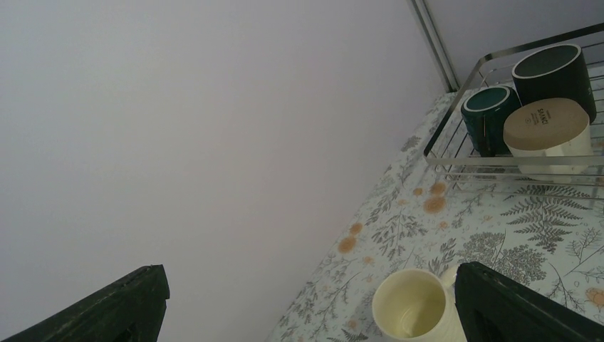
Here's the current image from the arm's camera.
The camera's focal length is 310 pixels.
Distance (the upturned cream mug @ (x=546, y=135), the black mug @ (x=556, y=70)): 4 in
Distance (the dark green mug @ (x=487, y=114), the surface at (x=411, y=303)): 12 in
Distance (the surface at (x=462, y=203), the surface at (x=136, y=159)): 20 in
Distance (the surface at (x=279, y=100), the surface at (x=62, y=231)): 14 in
